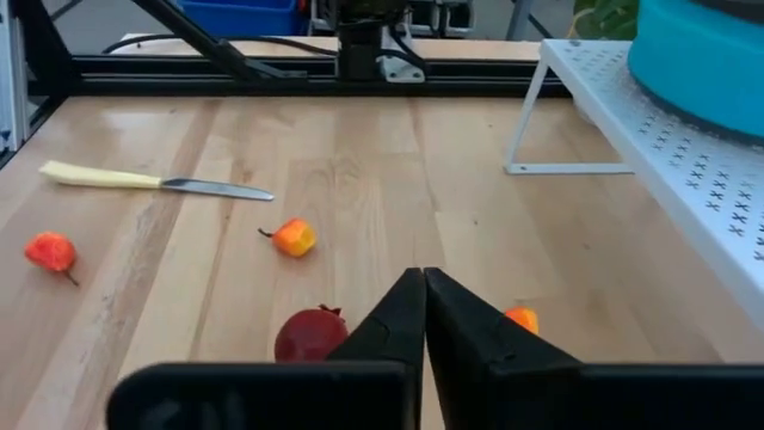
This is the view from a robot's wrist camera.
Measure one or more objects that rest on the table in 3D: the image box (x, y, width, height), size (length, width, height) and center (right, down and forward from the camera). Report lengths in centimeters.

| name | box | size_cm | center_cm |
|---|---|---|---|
| orange pepper | [258, 219, 58, 38] | [3.9, 2.6, 2.4] | [-7.6, 2.0, 32.2] |

